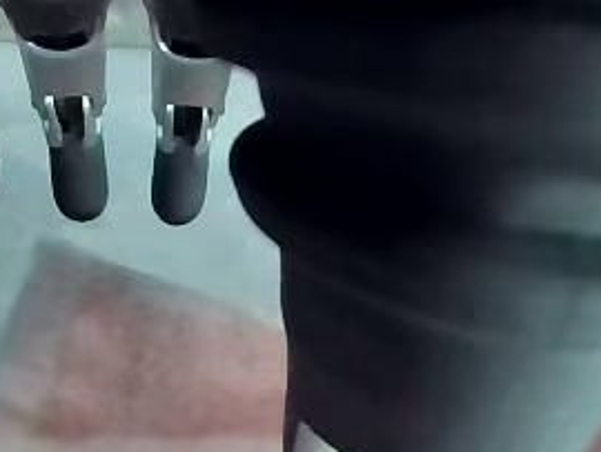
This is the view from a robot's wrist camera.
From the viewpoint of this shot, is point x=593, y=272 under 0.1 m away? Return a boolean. True
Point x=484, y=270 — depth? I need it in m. I'd say 0.055 m.
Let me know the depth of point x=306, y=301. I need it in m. Close to 0.067 m.
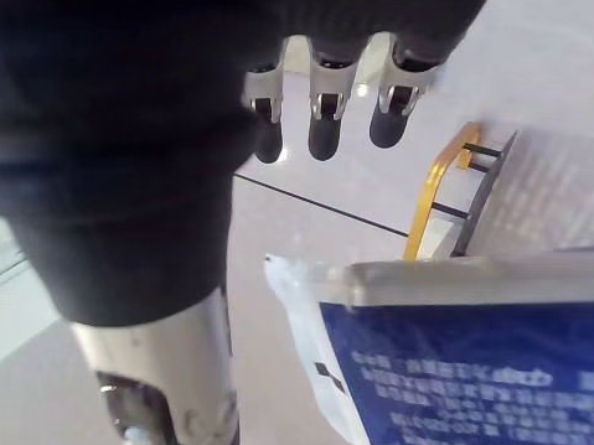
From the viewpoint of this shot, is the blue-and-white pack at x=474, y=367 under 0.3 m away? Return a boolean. True
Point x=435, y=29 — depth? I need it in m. I'd say 0.083 m.
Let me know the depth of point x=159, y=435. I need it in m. Close to 0.071 m.
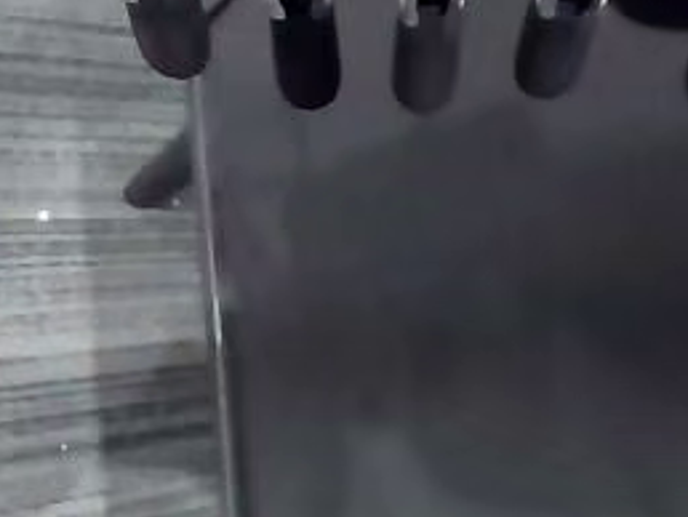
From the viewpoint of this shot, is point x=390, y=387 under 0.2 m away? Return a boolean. False
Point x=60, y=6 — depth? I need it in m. I'd say 0.637 m.
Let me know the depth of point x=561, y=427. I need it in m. Close to 0.227 m.
